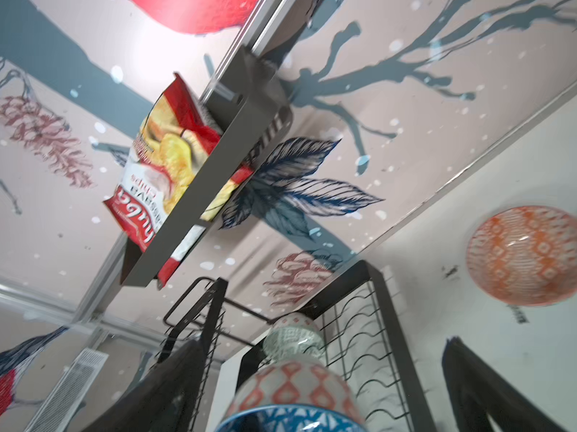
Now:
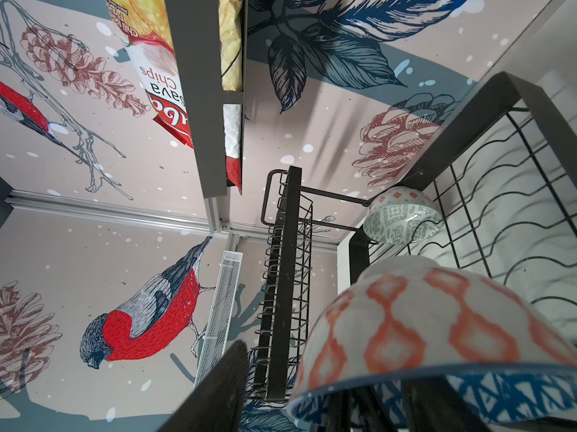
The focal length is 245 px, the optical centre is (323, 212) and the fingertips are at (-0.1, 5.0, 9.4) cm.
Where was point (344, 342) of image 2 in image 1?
[263, 390]
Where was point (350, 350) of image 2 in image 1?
[266, 393]
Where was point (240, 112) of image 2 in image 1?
[202, 232]
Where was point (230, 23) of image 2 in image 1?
[227, 192]
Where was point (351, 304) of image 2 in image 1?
[272, 372]
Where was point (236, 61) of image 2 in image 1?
[218, 207]
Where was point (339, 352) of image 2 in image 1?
[260, 394]
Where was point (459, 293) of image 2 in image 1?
[322, 378]
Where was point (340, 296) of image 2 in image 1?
[265, 368]
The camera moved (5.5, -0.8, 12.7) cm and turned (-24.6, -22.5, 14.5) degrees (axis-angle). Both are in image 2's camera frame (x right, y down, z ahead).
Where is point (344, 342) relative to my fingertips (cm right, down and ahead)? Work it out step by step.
Same point in image 1: (263, 390)
Lens distortion: small, but non-square pixels can throw off triangulation
Estimated depth ≈ 7.8 cm
Right of the camera ≈ 0.7 cm
Down from the camera ≈ 3.9 cm
Offset = (right, down, depth) − fingertips = (0.7, 3.9, 7.8) − (-0.1, 5.0, 9.4) = (0.8, -1.1, -1.6) cm
Between the fingers? maybe
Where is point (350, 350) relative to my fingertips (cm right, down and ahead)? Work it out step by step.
Same point in image 1: (266, 393)
Lens distortion: small, but non-square pixels can throw off triangulation
Estimated depth ≈ 7.5 cm
Right of the camera ≈ 0.8 cm
Down from the camera ≈ 3.9 cm
Offset = (right, down, depth) − fingertips = (0.8, 3.9, 7.5) − (-0.1, 5.0, 9.4) = (0.9, -1.1, -1.9) cm
Between the fingers? no
